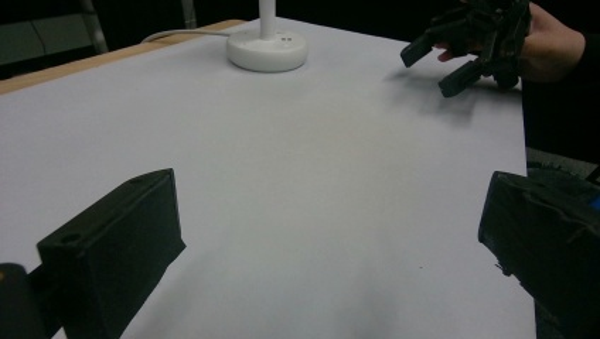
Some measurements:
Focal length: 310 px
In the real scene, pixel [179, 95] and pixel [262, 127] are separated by 0.121 m, point to point.
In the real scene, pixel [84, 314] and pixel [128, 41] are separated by 2.008 m, point to point.
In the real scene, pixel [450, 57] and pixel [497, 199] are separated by 0.389 m, point to point.
